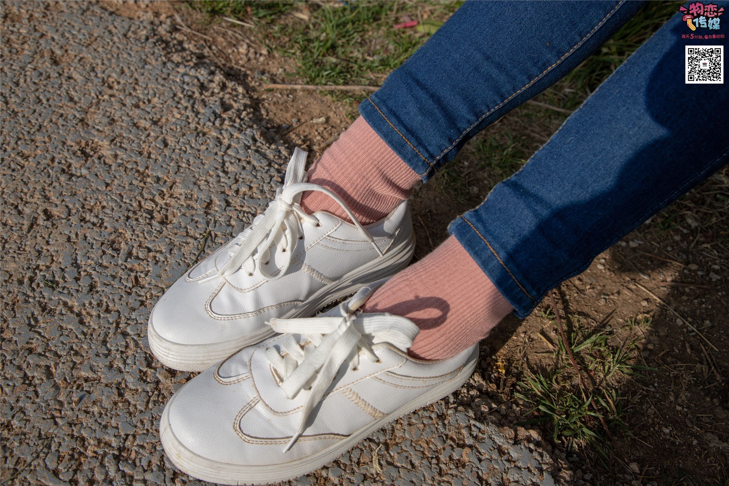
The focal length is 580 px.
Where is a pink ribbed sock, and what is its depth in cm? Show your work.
Position in the image: (442, 301)
Opposite edges: (372, 294), (512, 309)
Size in the image = sqrt((512 - 372)^2 + (309 - 294)^2) = 141 px
Physical size ≈ 11.0 cm
Distance from the camera = focal length * physical size / size in the image = 580 * 11.0 / 141 = 45.2 cm
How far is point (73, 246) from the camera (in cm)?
58.7
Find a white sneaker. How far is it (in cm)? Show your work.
Position in the image: (274, 275)
Opposite edges: (149, 343), (405, 203)
Size in the image = sqrt((405 - 149)^2 + (343 - 203)^2) = 292 px
Physical size ≈ 25.3 cm
Distance from the camera = focal length * physical size / size in the image = 580 * 25.3 / 292 = 50.3 cm
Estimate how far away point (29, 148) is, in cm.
65.6
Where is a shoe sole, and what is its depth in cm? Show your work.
Position in the image: (304, 309)
Opposite edges: (160, 361), (413, 252)
Size in the image = sqrt((413 - 160)^2 + (361 - 252)^2) = 275 px
Physical size ≈ 24.9 cm
Distance from the camera = focal length * physical size / size in the image = 580 * 24.9 / 275 = 52.5 cm
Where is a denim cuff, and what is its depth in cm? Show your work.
Position in the image: (493, 266)
Opposite edges: (455, 219), (531, 312)
Size in the image = sqrt((531 - 455)^2 + (312 - 219)^2) = 120 px
Physical size ≈ 8.5 cm
Distance from the camera = focal length * physical size / size in the image = 580 * 8.5 / 120 = 41.1 cm
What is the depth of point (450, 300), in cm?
44.4
